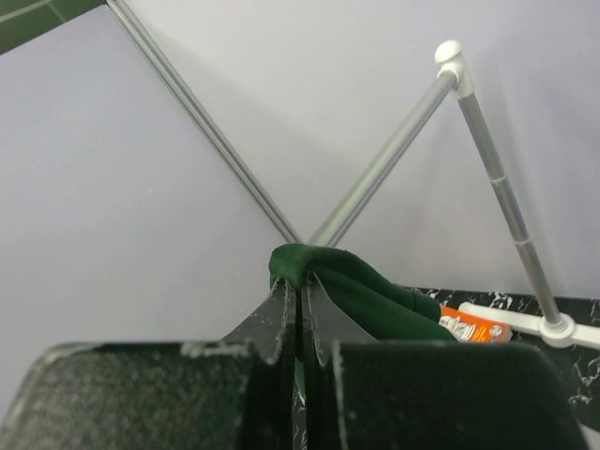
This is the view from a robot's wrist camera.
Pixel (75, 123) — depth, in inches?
Roughly 29.5 in
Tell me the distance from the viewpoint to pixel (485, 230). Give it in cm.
Roughly 71.0 cm
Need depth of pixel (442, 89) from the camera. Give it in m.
Roughly 0.396 m
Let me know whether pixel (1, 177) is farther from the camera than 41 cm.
Yep
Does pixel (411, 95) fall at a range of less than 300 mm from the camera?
Nope
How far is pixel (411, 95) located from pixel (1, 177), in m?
Roughly 0.742 m
